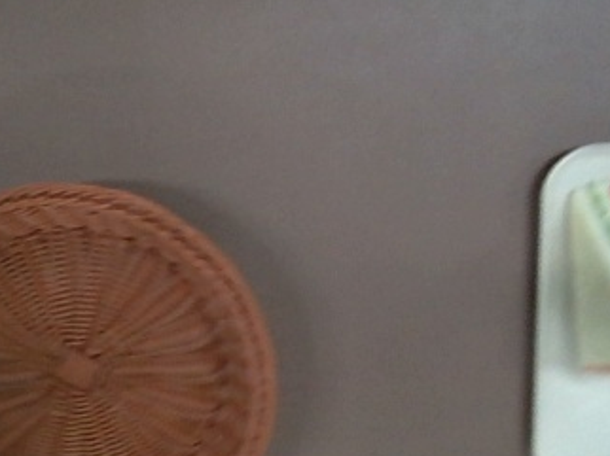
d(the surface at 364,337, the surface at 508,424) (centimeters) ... 13.6
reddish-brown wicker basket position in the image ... 74,369
